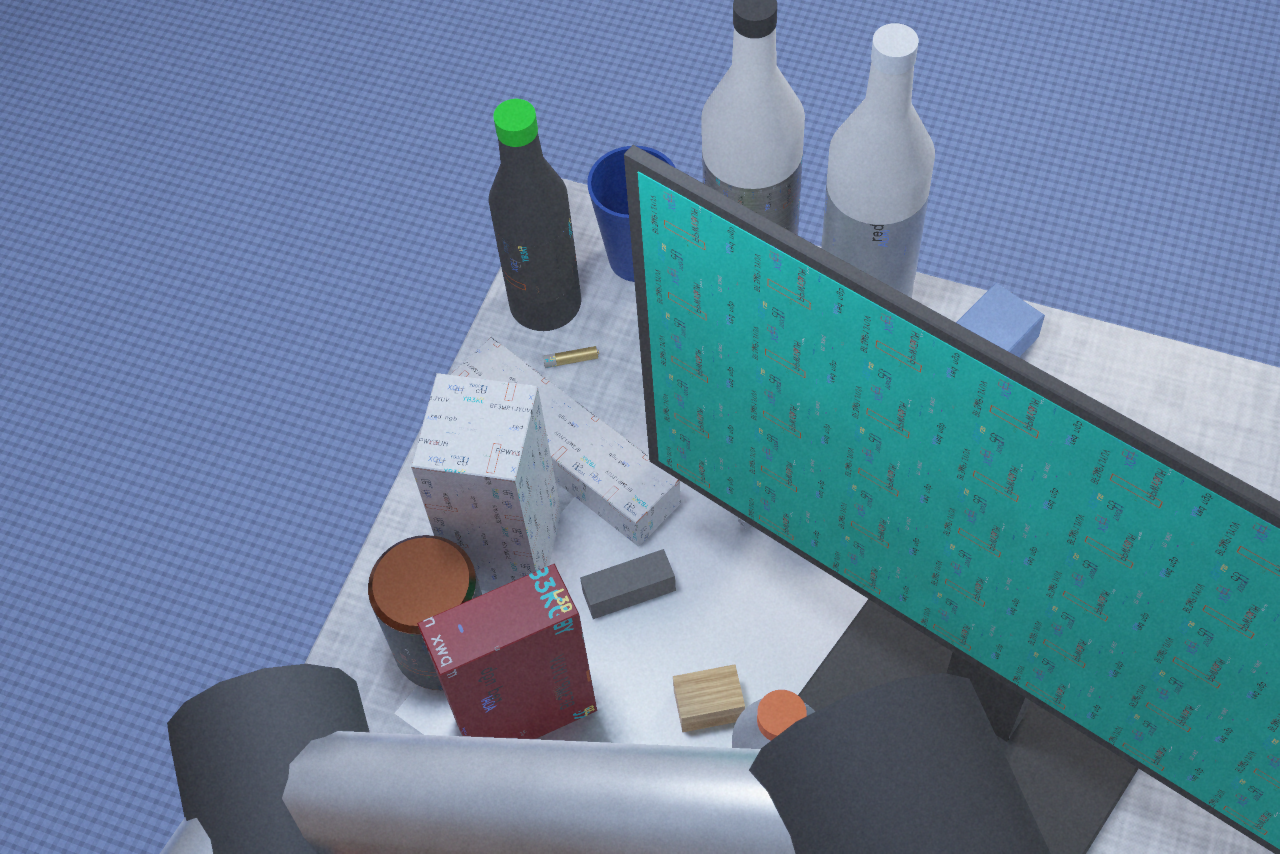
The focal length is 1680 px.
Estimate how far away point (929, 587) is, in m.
1.042
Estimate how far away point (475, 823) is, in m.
0.726
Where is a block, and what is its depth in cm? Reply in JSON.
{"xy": [628, 584], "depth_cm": 122.8}
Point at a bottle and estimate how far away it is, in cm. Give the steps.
Position in the image: (881, 170)
Opposite edges: (829, 148), (933, 165)
Size in the image = √((933 − 829)² + (165 − 148)²) = 105 px
Actual size ≈ 7.5 cm
Distance = focal length × actual size / size in the image = 1680 × 7.5 / 105 = 120.0 cm
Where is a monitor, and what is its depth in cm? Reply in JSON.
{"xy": [968, 515], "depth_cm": 94.3}
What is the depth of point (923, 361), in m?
0.853
